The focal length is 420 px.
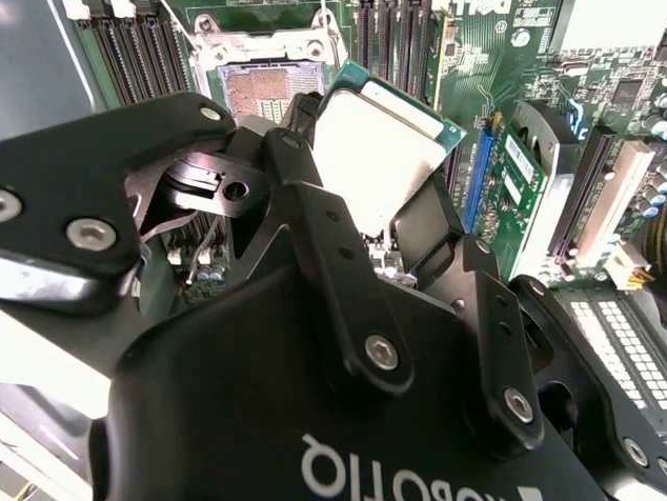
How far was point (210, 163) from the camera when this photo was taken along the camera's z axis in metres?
0.110

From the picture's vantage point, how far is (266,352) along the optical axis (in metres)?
0.069

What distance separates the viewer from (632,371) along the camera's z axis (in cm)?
27.2

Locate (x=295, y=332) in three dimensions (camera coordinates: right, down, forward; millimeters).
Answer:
(-7, 14, 74)

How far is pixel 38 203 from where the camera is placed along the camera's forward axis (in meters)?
0.065

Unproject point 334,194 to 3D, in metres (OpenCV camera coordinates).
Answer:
(0.000, -0.014, 0.104)

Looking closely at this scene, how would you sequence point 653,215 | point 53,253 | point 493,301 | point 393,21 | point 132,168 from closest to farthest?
point 53,253, point 132,168, point 493,301, point 393,21, point 653,215

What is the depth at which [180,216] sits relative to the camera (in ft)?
0.385

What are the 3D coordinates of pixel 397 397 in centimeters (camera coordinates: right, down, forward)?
(1.1, 2.4, 6.9)

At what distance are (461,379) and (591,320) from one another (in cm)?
26.4

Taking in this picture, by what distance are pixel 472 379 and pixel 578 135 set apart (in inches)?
7.27

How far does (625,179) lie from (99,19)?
283mm

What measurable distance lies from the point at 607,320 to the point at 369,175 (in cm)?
24.5

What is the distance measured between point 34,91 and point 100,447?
0.584 feet

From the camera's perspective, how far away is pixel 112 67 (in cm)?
20.6

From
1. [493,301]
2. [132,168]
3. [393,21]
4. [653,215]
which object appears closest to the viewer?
[132,168]

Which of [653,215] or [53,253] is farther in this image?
[653,215]

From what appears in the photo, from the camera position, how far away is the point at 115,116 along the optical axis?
90mm

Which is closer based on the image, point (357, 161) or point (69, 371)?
point (69, 371)

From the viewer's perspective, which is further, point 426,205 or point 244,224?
point 426,205

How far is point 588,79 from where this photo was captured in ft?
0.691

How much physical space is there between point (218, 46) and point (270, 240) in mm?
138

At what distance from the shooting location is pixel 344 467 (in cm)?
6.0
